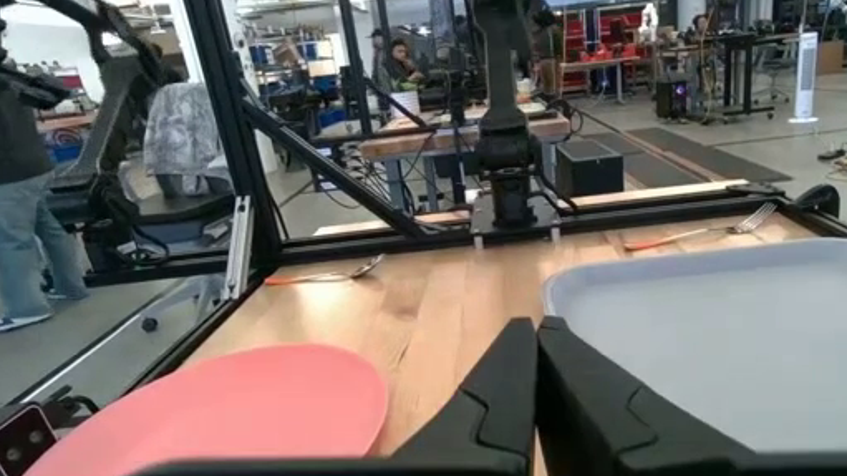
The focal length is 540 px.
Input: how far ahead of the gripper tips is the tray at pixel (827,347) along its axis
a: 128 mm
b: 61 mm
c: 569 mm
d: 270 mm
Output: d: 270 mm
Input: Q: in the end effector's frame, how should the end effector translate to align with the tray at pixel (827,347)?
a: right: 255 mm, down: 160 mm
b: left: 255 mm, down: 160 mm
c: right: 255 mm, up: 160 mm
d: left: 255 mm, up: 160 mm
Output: a: right: 255 mm, down: 160 mm
